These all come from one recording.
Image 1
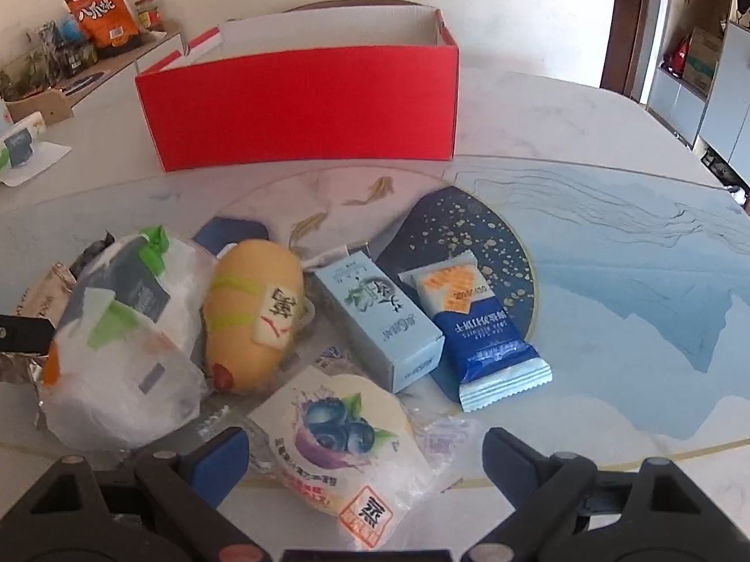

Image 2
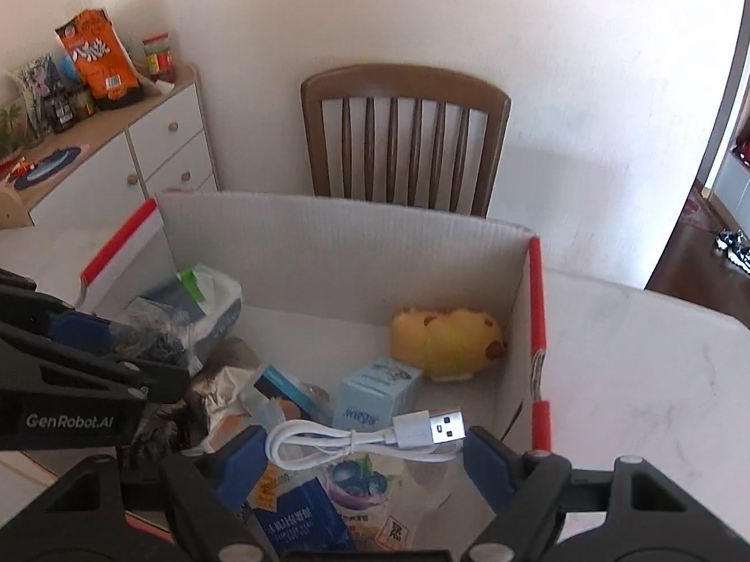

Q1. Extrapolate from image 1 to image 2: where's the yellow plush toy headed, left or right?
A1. right

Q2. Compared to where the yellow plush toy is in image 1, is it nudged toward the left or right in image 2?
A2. right

